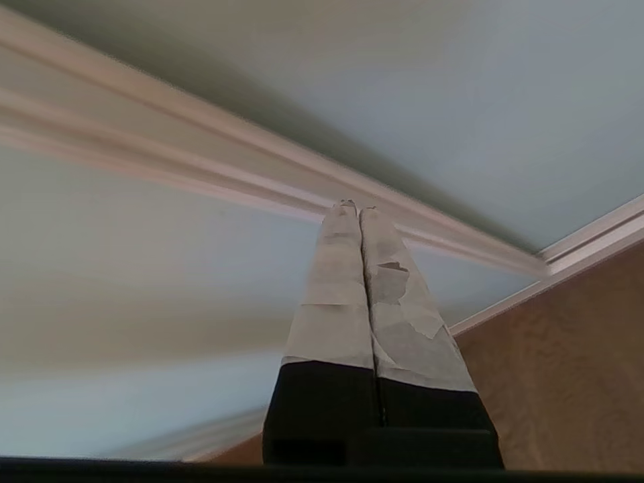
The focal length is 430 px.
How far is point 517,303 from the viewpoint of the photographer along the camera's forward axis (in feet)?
2.690

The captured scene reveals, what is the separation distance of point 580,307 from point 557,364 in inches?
4.49

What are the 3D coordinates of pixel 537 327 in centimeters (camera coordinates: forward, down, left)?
(82.3, 16.5, -41.2)

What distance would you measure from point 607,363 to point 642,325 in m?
0.088

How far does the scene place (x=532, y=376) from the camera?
0.817 meters

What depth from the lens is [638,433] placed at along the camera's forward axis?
2.378ft

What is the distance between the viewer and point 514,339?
0.842m

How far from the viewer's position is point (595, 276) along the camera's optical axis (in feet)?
2.578

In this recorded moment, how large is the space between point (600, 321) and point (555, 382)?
5.37 inches

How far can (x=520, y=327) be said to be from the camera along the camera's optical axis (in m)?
0.839

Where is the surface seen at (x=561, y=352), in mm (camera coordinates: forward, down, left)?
(797, 206, -445)

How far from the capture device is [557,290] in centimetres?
81.3

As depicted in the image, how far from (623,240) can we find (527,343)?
0.826 feet

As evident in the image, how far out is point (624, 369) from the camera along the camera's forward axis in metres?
0.747

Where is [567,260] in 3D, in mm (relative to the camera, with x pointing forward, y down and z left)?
(739, 33, -422)

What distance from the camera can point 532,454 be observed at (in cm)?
80.0
